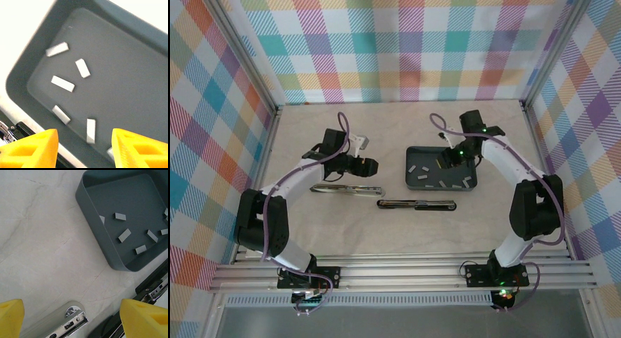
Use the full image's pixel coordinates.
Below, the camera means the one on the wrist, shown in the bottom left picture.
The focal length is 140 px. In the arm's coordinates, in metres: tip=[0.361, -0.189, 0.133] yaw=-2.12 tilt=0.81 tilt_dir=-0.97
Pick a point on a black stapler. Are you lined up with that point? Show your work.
Black stapler: pixel (158, 283)
Spot straight below the gripper: (39, 299)
Gap right in the picture ≈ 0.216 m
Gap up in the picture ≈ 0.024 m
Picture right, in the arm's axes = (cos(yaw), sin(yaw)) = (cos(-2.12), sin(-2.12)) = (-0.522, -0.853)
Picture up, in the arm's axes = (-sin(yaw), cos(yaw)) = (0.853, -0.522)
Move = gap right * picture right + gap up * picture up = 0.216 * (-0.522, -0.853) + 0.024 * (0.853, -0.522) = (-0.092, -0.197) m
Goal = tip + move = (0.361, -0.189) + (-0.092, -0.197) = (0.269, -0.386) m
Distance to move = sqrt((-0.092)^2 + (-0.197)^2) = 0.217 m
Lined up (within 0.02 m)? 0.217 >= 0.02, so no
